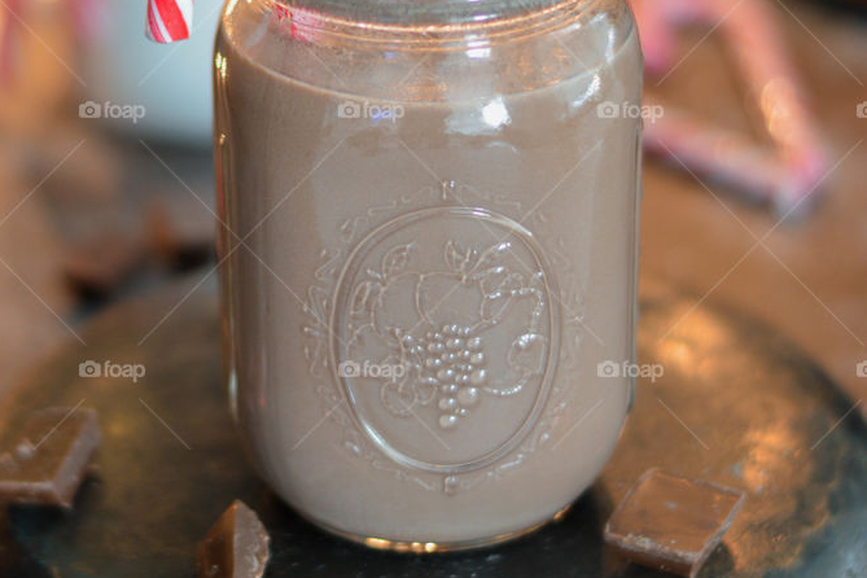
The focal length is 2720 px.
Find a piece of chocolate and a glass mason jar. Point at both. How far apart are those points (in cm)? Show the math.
Piece of chocolate: at (671, 521), depth ~ 48.7 cm
Glass mason jar: at (428, 161), depth ~ 46.0 cm
Offset in the image plane ~ 8.0 cm
Depth offset = 48.7 - 46.0 = 2.7 cm
Distance = sqrt(offset in the image plane**2 + depth offset**2) = sqrt(8.0**2 + 2.7**2) = 8.4 cm
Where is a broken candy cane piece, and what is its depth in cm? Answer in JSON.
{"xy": [761, 82], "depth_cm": 67.5}
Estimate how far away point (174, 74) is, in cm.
66.3
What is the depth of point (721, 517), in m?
0.487
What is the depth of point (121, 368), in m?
0.542
